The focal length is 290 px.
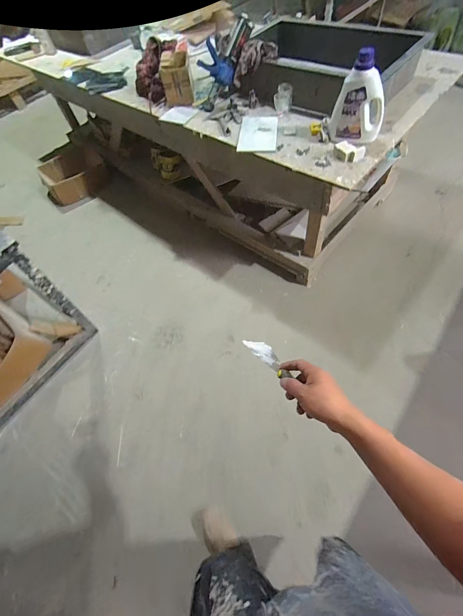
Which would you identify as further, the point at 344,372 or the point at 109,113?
the point at 109,113

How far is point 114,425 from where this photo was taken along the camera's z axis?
1.452 metres

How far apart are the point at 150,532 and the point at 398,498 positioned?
1242mm

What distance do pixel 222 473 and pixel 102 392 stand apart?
75.6 cm

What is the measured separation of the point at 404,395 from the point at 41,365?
1885mm

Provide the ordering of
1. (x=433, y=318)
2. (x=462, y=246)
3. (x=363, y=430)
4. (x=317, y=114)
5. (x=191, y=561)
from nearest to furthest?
(x=363, y=430)
(x=191, y=561)
(x=317, y=114)
(x=433, y=318)
(x=462, y=246)

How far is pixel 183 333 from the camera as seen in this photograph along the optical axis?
67.17 inches

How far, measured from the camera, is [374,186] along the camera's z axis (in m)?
2.032

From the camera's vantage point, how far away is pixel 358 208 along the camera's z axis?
210.9 centimetres

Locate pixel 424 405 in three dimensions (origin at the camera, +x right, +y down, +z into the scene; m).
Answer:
(0.931, 0.471, 1.394)

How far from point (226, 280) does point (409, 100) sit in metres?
1.264

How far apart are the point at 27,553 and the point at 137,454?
0.569 m

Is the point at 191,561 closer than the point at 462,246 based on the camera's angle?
Yes

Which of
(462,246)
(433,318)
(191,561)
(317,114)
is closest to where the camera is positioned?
(191,561)

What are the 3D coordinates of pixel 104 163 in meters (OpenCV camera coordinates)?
(-1.060, -1.209, 2.405)

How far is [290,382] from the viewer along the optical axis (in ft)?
1.629

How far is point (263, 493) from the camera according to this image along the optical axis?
1275 millimetres

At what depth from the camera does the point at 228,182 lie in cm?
187.2

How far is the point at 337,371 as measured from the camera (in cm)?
159.8

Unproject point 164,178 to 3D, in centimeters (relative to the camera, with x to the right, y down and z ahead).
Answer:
(-52.3, -101.1, 225.8)

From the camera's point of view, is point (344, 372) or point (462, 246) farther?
point (462, 246)

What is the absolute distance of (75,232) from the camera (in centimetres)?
212.4

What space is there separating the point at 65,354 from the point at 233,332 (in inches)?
37.77
